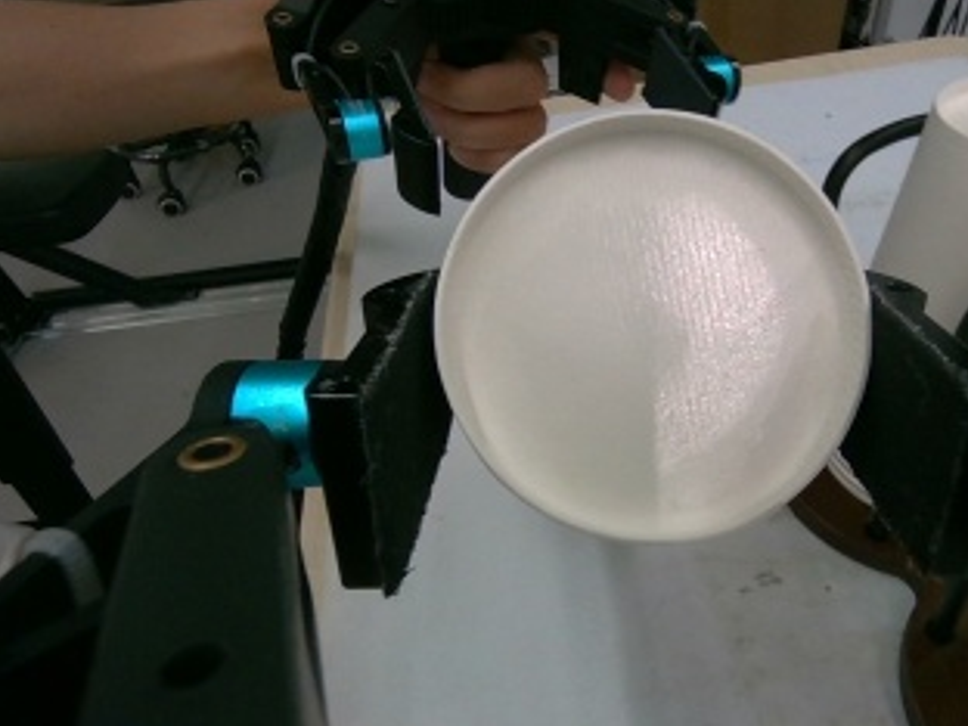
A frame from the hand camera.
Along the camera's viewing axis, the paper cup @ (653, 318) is 9 cm out.
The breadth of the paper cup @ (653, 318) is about 6 cm.
